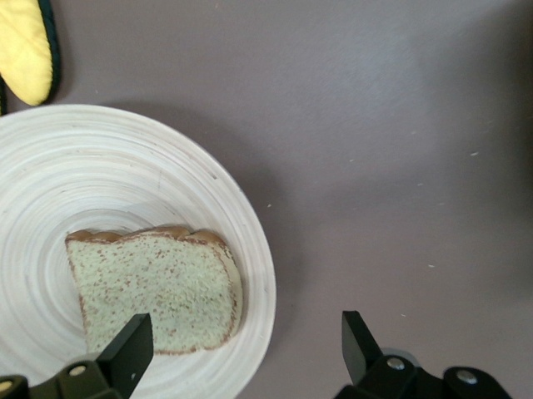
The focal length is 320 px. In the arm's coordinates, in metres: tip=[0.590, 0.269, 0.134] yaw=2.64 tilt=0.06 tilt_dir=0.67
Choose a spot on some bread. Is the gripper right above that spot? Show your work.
Bread: at (175, 274)
Spot straight below the gripper: (256, 254)
Offset right in the picture ≈ -0.068 m
Offset up in the picture ≈ -0.018 m
Picture right, in the arm's axes = (cos(yaw), sin(yaw)) = (cos(2.64), sin(2.64)) = (-0.877, 0.481)
Picture up, in the arm's axes = (-sin(yaw), cos(yaw)) = (-0.481, -0.877)
Move = offset right × picture right + offset up × picture up = -0.068 × (-0.877, 0.481) + (-0.018) × (-0.481, -0.877) = (0.068, -0.017) m
Goal = tip + move = (0.590, 0.269) + (0.068, -0.017) = (0.658, 0.252) m
Length of the move = √(0.068² + (-0.017)²) = 0.070 m
Lined up (within 0.02 m)? 0.070 ≥ 0.02, so no
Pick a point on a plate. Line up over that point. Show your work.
Plate: at (84, 166)
Spot straight below the gripper: (256, 254)
Offset right in the picture ≈ -0.141 m
Offset up in the picture ≈ 0.071 m
Picture right, in the arm's axes = (cos(yaw), sin(yaw)) = (cos(2.64), sin(2.64)) = (-0.877, 0.481)
Picture up, in the arm's axes = (-sin(yaw), cos(yaw)) = (-0.481, -0.877)
Move = offset right × picture right + offset up × picture up = -0.141 × (-0.877, 0.481) + 0.071 × (-0.481, -0.877) = (0.090, -0.130) m
Goal = tip + move = (0.590, 0.269) + (0.090, -0.130) = (0.680, 0.139) m
Length of the move = √(0.090² + (-0.130)²) = 0.158 m
Lined up before the move (within 0.02 m)? 0.158 ≥ 0.02, so no
